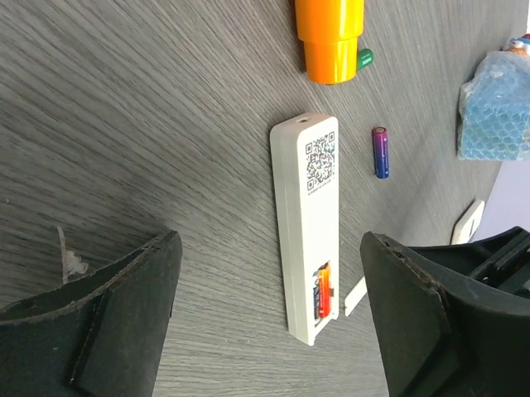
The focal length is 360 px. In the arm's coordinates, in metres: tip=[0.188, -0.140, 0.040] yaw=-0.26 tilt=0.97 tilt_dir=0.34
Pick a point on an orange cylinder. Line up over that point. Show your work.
Orange cylinder: at (329, 18)
Going straight down, the gripper lands at: (219, 220)
Error right in the picture: about 0.048 m
Error up in the picture: about 0.088 m
Picture right, in the arm's axes = (cos(yaw), sin(yaw)) = (cos(-0.26), sin(-0.26)) = (0.966, -0.257)
Picture up, in the arm's axes = (-sin(yaw), cos(yaw)) = (0.257, 0.966)
Move = error right * picture right + error up * picture up = 0.048 * (0.966, -0.257) + 0.088 * (0.257, 0.966) = (0.069, 0.073) m
Target = tip + move = (0.188, -0.140) + (0.069, 0.073) = (0.257, -0.067) m
Length of the move = sqrt(0.069^2 + 0.073^2) = 0.100 m
Lined up already (within 0.02 m)? 0.100 >= 0.02, so no
